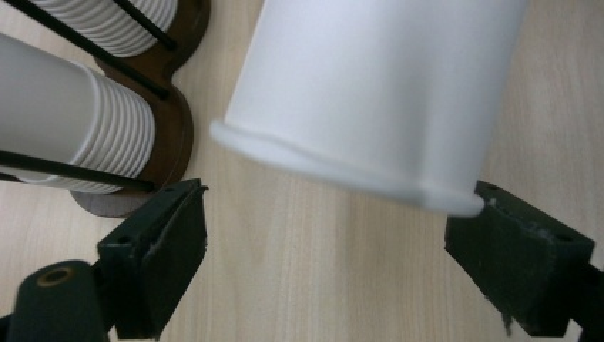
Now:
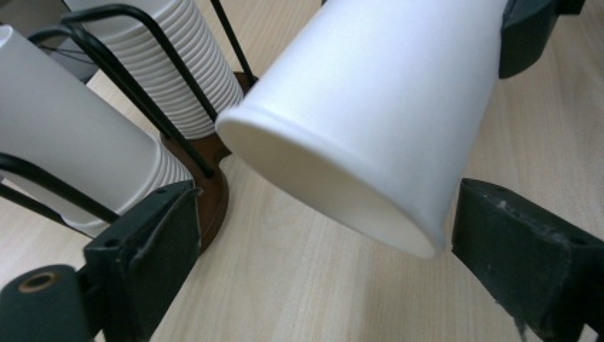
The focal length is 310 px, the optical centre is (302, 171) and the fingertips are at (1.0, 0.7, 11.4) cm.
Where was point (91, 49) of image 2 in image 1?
out of view
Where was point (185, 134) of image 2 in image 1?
[119, 52]
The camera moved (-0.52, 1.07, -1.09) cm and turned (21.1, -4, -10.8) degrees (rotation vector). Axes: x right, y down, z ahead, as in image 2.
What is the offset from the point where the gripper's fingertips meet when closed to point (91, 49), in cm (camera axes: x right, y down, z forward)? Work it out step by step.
Match in image 1: out of view, so can't triangulate
Depth by eye ~ 15.3 cm
Right of the camera = (x - centre x) * depth / focal length = (91 - 302) * 15.3 / 310 = -10.4 cm
Down from the camera = (y - centre y) * depth / focal length = (49 - 171) * 15.3 / 310 = -6.0 cm
From the fingertips = (right, down, depth) - fingertips = (-10.4, -6.0, 15.3) - (1.0, 0.7, 11.4) = (-11.4, -6.7, 3.9) cm
Between the fingers? no
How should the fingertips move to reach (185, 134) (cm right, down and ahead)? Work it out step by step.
Match in image 1: (119, 52)
Lens distortion: small, but there's too little parallax to triangulate reliably
Depth by eye ~ 25.7 cm
Right of the camera = (x - centre x) * depth / focal length = (185 - 302) * 25.7 / 310 = -9.7 cm
Down from the camera = (y - centre y) * depth / focal length = (134 - 171) * 25.7 / 310 = -3.1 cm
From the fingertips = (right, down, depth) - fingertips = (-9.7, -3.1, 25.7) - (1.0, 0.7, 11.4) = (-10.7, -3.8, 14.3) cm
Between the fingers? no
